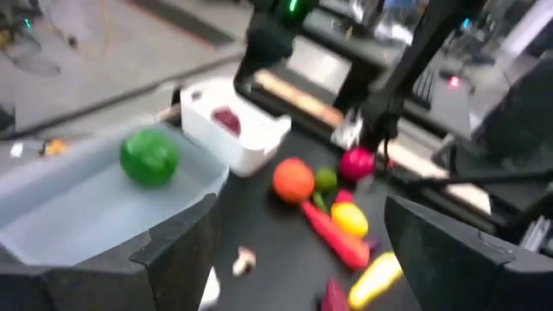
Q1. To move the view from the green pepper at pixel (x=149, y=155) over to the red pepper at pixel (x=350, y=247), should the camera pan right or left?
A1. right

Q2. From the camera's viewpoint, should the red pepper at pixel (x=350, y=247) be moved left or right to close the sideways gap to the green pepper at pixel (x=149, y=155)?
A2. left

